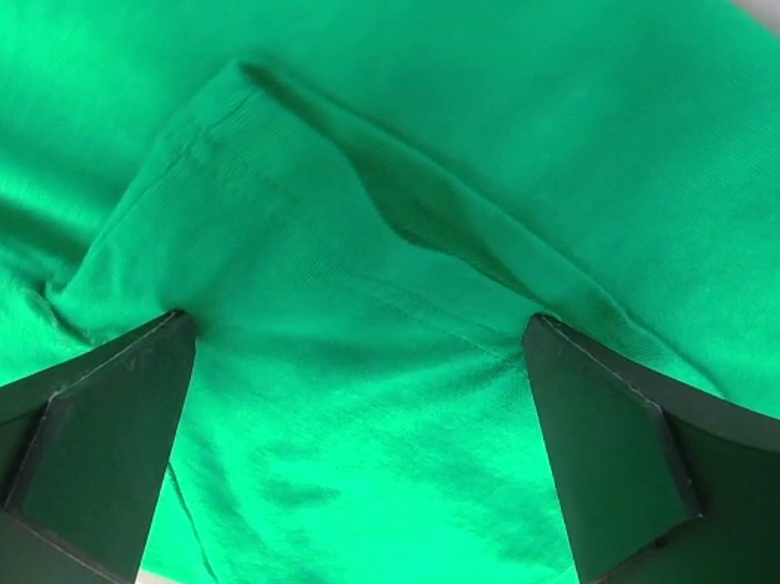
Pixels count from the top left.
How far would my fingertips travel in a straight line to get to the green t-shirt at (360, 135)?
The gap is 4.8 centimetres.
